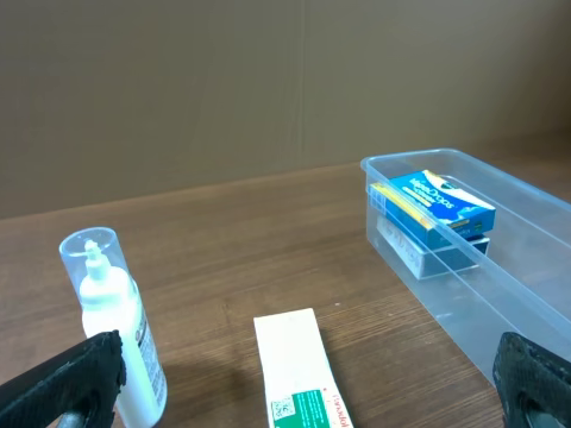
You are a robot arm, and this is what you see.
Query: Camera-to-pixel 309,26 range in centimeters?
Result: 56.0
Query: Let me know the depth of pixel 390,23. I need it in centimeters.
Result: 59.6
Query: depth from camera for pixel 406,339
I need it in centimeters.
Result: 32.5
Query: How far into the scene is pixel 215,207, counting from the camera in centimeters?
Result: 55.8
Query: What distance separates pixel 239,235 from the camera in centimeters?
Result: 48.6
Query: How far off is pixel 406,339 from pixel 239,235 in centimeters?
Result: 24.1
Query: checking depth order, pixel 112,190 or pixel 513,190 nearer the camera?
Result: pixel 513,190
Query: Kindly provide the distance between pixel 390,23 and pixel 215,207. I need it in centimeters.
Result: 39.5
